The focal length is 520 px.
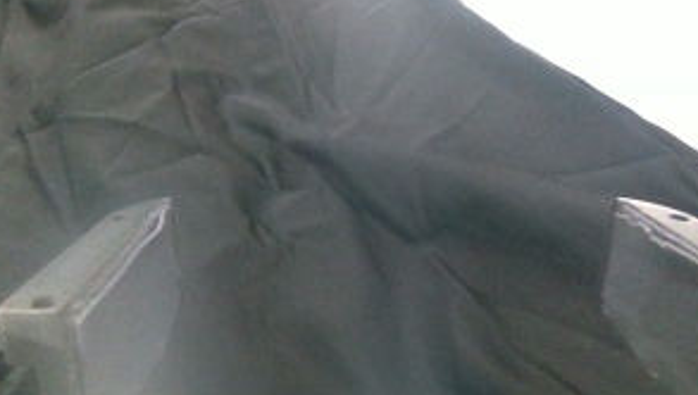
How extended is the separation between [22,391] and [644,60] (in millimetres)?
220

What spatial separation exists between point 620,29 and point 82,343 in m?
0.22

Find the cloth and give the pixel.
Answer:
[337, 179]

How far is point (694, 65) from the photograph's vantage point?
0.20 meters

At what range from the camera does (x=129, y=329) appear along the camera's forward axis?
0.08 meters

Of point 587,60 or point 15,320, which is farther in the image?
point 587,60

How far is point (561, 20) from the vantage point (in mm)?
218

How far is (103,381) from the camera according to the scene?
6.8 cm

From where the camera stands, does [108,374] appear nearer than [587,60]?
Yes

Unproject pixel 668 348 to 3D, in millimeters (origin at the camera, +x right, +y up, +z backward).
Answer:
(50, -24, -81)

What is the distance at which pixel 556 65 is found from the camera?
19.4 centimetres

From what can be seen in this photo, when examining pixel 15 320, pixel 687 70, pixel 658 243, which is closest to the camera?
pixel 15 320

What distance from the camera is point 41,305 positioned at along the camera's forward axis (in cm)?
6.4

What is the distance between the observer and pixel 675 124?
0.587 ft

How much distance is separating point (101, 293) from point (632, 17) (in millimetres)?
229

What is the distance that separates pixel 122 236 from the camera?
0.274 ft

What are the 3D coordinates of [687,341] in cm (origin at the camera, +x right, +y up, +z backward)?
(5.0, -2.1, -7.7)

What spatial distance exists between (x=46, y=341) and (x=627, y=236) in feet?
0.29
